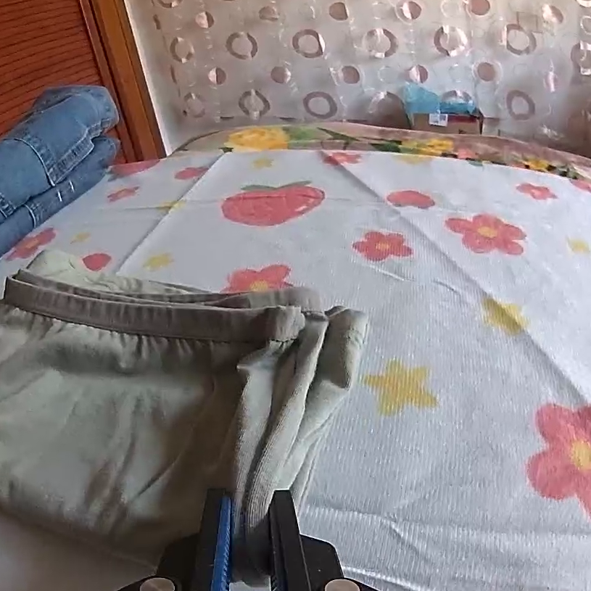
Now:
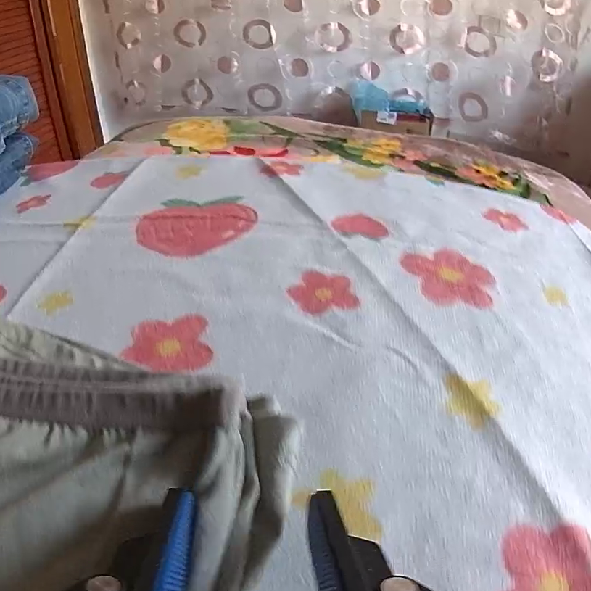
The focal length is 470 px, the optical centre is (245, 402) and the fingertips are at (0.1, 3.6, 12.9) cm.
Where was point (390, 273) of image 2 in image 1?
[437, 231]
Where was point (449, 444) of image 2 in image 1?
[487, 345]
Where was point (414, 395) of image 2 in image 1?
[458, 313]
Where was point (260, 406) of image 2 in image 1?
[334, 311]
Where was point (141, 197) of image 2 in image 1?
[222, 184]
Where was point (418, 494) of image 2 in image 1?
[464, 377]
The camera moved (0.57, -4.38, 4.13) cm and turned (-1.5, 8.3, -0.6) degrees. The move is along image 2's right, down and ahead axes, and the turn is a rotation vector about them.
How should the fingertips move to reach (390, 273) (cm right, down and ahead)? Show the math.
Same point in image 1: (437, 231)
Lens distortion: too large to triangulate
Depth by eye ~ 22.4 cm
Right of the camera ~ 7.4 cm
Down from the camera ~ -6.6 cm
Offset = (right, down, depth) - fingertips = (7.4, -6.6, 22.4) - (0.1, 3.6, 12.9) = (7.3, -10.2, 9.5) cm
Is that point where the fingertips would close? no
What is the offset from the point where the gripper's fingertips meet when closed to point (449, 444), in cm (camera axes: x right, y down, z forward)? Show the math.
Same point in image 1: (487, 345)
Lens distortion: too large to triangulate
Depth by eye ~ 15.8 cm
Right of the camera ~ 7.4 cm
Down from the camera ~ 1.5 cm
Offset = (right, down, depth) - fingertips = (7.4, 1.5, 15.8) - (0.1, 3.6, 12.9) = (7.3, -2.1, 2.9) cm
Is that point where the fingertips would close? no
